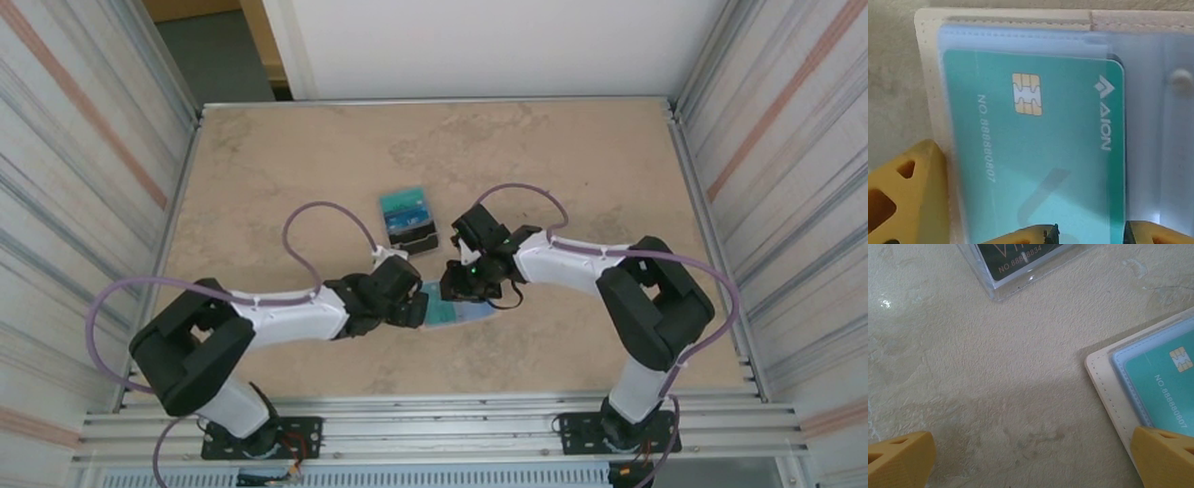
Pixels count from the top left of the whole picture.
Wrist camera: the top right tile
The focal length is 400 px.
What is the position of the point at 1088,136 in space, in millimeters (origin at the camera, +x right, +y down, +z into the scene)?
(15, 4, 103)

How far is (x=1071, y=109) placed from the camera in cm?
10.3

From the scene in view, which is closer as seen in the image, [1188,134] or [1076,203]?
[1188,134]

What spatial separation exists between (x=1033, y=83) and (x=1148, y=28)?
0.033 metres

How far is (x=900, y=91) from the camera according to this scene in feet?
0.502

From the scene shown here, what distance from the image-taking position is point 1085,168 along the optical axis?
0.107 metres

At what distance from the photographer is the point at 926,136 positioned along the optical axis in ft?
0.500

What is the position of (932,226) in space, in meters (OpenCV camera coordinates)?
(-0.026, 0.028, 0.117)

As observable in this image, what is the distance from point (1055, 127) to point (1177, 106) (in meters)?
0.033

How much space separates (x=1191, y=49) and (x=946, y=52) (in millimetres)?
71

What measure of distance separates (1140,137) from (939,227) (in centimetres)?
6.3

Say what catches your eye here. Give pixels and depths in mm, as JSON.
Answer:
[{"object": "open card holder", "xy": [1011, 17], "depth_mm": 112}, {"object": "teal credit card", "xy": [1056, 160], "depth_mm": 111}]

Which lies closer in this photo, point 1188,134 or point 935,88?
point 1188,134

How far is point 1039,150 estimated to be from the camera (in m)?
0.113

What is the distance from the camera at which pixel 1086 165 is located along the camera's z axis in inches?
4.18

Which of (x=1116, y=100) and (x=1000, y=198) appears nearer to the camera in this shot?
(x=1116, y=100)

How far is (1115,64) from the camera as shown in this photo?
9.3cm

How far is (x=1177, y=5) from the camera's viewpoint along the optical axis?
8.4 cm
